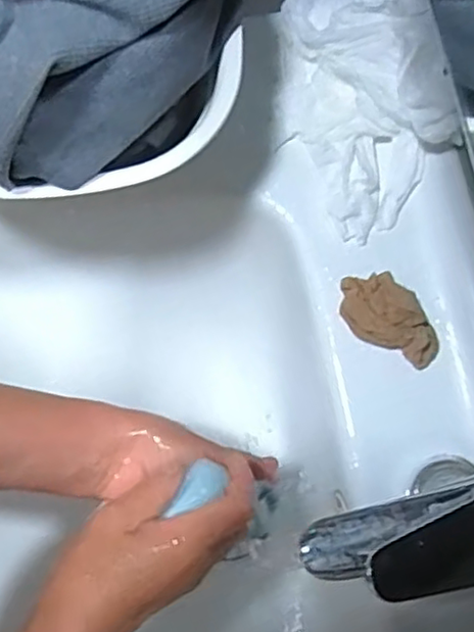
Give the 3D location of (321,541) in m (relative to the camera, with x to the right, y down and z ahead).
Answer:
(0.042, 0.112, 0.337)

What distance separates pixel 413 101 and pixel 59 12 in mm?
251

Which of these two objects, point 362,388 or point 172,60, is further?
point 362,388

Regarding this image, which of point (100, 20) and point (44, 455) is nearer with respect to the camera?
point (100, 20)

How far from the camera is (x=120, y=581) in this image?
36.1 cm

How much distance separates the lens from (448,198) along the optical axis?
0.488 m

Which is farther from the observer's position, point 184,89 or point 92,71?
point 184,89

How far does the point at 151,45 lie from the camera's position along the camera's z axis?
0.374 metres

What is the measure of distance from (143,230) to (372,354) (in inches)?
7.95

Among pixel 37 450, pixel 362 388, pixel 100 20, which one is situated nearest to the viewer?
pixel 100 20

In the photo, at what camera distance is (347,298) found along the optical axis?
1.530ft

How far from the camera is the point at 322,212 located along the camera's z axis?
0.493 metres

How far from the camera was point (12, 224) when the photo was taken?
0.507m

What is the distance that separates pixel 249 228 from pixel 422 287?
0.447 ft

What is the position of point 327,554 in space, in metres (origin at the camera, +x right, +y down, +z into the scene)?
(0.045, 0.118, 0.336)

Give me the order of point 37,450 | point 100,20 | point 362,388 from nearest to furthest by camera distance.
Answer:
1. point 100,20
2. point 37,450
3. point 362,388

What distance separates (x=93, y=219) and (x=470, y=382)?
12.01 inches

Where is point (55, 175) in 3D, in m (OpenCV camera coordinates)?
(-0.107, -0.083, 0.384)

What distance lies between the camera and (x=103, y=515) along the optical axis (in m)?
0.387

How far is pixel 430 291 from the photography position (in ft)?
1.597

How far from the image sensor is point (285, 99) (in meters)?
0.515

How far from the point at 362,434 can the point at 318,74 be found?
27.7 cm

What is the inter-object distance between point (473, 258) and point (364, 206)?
87 mm
